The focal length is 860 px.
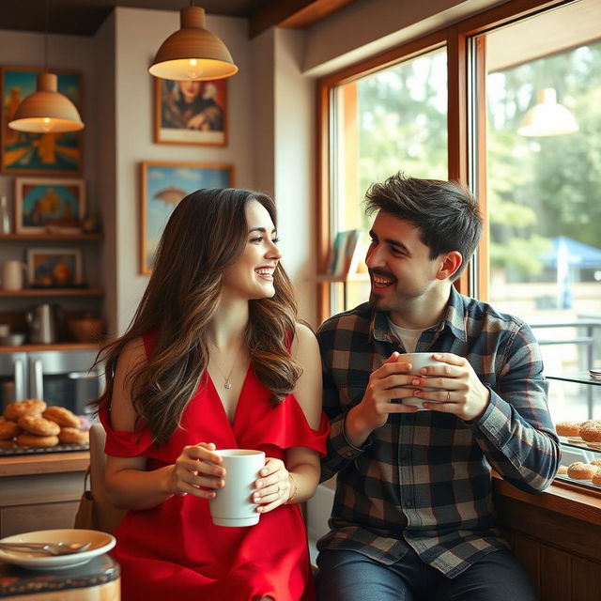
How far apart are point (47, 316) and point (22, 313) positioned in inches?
12.2

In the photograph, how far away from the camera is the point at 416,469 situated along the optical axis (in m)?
2.05

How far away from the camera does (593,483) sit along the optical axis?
2.03m

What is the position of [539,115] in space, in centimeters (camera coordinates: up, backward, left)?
(84, -394, -109)

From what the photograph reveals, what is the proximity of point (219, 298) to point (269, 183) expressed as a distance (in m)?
2.73

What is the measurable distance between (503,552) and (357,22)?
2738 mm

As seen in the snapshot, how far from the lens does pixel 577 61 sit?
4.69 meters

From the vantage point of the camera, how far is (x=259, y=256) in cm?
203

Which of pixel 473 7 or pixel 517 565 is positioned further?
pixel 473 7

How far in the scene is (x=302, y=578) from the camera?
6.29 feet

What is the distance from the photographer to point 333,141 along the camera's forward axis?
463 centimetres

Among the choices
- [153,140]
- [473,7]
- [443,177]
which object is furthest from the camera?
[153,140]

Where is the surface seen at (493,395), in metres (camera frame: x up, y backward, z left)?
(-0.21, -1.88, -0.42)

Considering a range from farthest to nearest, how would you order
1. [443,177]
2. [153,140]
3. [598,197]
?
[598,197] > [153,140] > [443,177]

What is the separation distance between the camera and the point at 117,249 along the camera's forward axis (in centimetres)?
476

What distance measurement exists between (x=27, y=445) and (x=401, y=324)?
1.30 metres

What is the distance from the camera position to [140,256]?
15.7ft

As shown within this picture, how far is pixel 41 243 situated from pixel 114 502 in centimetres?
361

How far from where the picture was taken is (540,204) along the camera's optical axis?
9.89m

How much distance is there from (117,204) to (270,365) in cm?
296

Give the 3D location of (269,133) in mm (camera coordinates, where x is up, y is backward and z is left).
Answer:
(911, -4707, 172)

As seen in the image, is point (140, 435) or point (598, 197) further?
point (598, 197)

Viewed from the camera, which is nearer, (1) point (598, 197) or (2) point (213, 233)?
(2) point (213, 233)
